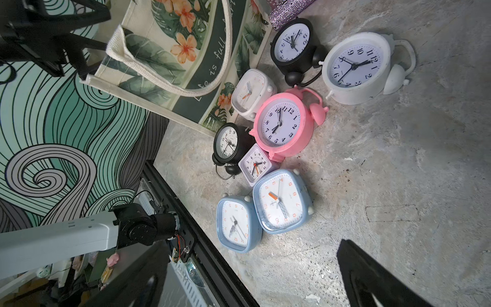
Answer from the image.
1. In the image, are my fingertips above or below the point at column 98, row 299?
above
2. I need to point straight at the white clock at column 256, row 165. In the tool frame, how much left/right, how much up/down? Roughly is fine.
right 1cm, then down 9cm
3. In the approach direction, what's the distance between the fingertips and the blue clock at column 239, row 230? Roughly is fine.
about 17cm
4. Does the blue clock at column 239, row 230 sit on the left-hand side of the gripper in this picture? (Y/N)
Y
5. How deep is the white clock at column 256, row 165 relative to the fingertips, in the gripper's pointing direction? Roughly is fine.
about 23cm
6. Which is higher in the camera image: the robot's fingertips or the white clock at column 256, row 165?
the white clock at column 256, row 165
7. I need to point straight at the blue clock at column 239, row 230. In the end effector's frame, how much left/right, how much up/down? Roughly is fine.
left 2cm, then down 18cm
